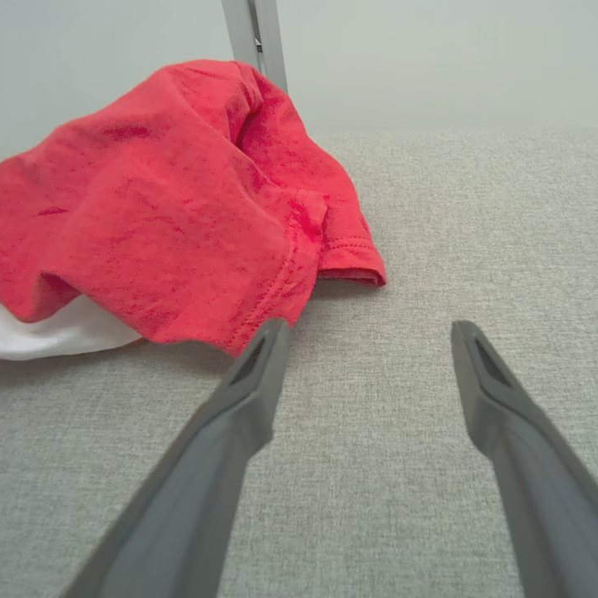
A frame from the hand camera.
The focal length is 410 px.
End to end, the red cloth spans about 16.5cm.
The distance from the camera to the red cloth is 17.0cm.
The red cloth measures 10.8cm across.
